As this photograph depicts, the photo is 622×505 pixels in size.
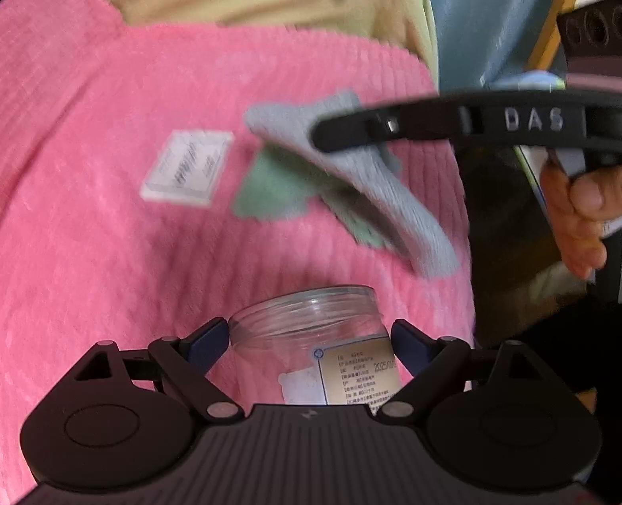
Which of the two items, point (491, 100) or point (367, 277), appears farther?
point (367, 277)

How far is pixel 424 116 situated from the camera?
0.091 metres

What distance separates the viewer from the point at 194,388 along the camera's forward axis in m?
0.068

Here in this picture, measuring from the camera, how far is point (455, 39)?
0.510 metres

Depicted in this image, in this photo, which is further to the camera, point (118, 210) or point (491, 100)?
point (118, 210)

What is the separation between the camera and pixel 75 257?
209 millimetres

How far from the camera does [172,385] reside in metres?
0.071

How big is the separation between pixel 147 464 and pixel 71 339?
22.1 cm

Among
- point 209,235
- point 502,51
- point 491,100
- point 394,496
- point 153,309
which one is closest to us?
point 394,496

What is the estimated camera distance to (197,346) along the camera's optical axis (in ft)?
0.339

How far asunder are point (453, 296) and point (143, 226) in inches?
10.54

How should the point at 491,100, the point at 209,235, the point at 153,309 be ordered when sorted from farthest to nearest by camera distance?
the point at 209,235 → the point at 153,309 → the point at 491,100

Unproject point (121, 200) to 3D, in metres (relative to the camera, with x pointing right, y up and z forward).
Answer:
(-0.175, 0.048, 0.232)

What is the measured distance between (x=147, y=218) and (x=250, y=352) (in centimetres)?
17.8

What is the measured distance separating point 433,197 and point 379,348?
20.0 cm

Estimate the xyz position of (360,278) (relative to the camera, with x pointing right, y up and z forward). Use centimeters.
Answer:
(3.7, -2.0, 22.1)

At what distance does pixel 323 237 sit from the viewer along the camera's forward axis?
23.2cm

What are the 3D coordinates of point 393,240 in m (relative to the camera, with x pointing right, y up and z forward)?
(0.063, 0.009, 0.222)

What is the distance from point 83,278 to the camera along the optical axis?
0.202 meters

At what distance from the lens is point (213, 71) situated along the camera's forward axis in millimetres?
321

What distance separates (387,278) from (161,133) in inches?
10.46

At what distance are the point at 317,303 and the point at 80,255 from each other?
23.2 centimetres

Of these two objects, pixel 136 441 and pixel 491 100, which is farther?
pixel 491 100
